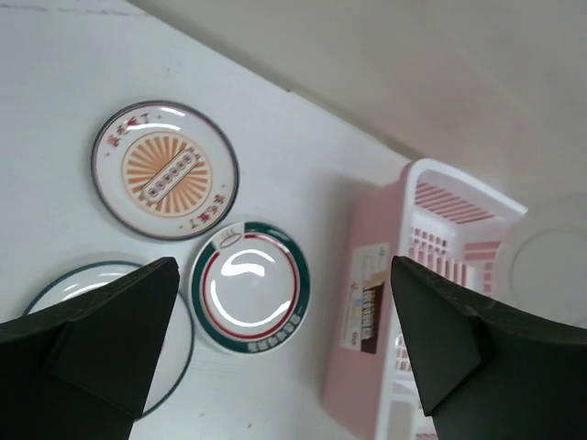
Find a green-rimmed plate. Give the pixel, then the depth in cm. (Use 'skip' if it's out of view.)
[249, 298], 48.9cm
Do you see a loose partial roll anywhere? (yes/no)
No
